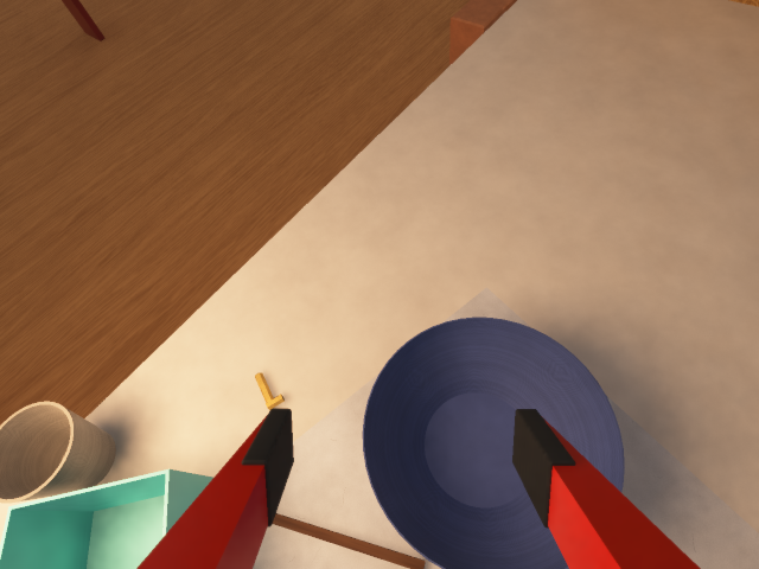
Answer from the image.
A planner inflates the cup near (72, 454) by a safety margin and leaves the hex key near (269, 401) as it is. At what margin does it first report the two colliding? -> 16 cm
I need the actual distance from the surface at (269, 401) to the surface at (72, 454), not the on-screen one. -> 17 cm
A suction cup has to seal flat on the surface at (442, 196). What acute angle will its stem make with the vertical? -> 0°
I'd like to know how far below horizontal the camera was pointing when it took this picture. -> 60°
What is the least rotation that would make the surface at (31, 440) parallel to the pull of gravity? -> 10°
